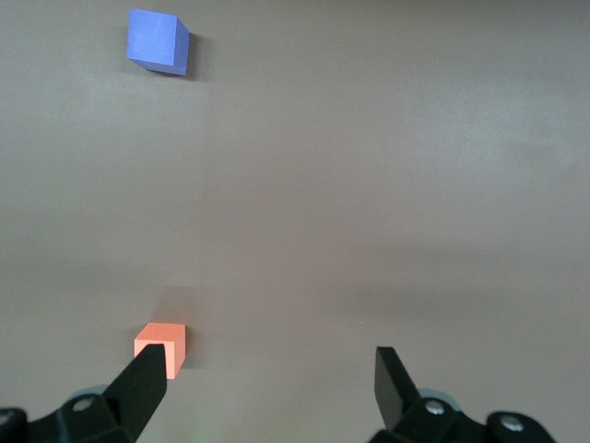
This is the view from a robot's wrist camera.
Query: What is the distance between the camera and the point at pixel (x=157, y=40)? Reply in plain English.
Result: I'd say 46 cm.
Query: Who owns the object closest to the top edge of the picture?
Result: I can't tell who owns it from the photo.
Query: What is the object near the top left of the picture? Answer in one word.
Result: Block
Query: How far away from the viewer does the orange block at pixel (x=173, y=334) sit? Reply in plain English.
Result: That's 56 cm.
Query: Depth estimate for pixel (x=499, y=127), please. Reply in plain English.
Result: I'd estimate 55 cm.
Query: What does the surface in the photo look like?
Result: It is a plain, smooth grey surface with some soft shadows.
